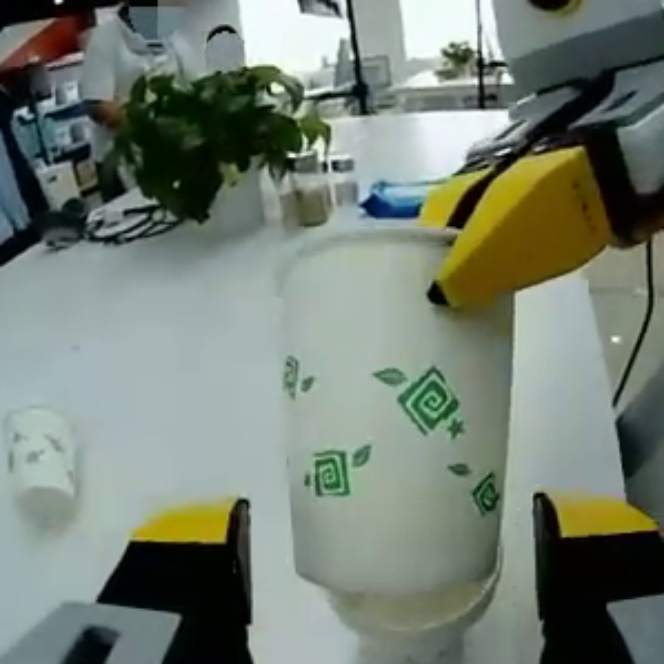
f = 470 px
With the potted green plant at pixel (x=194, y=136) as reference, camera depth of the paper cup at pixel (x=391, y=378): closer.
direction to move the paper cup to reach the potted green plant, left or right: left
In image terms, the vertical direction the potted green plant must move to reach the paper cup is down.
